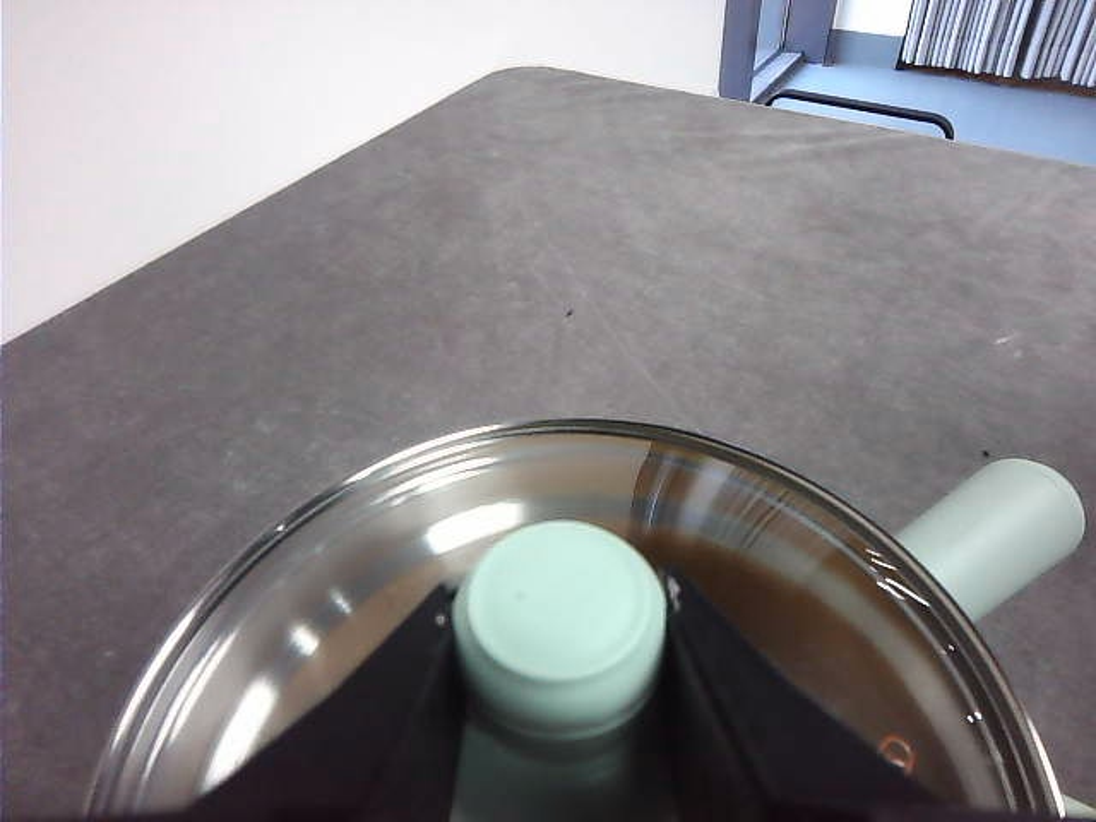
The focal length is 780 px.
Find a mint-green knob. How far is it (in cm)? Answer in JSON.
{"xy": [560, 608], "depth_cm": 9.9}
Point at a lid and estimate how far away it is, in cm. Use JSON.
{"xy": [816, 586], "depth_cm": 16.0}
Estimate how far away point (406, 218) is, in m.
0.586
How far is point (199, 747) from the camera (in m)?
0.147
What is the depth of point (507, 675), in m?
0.093
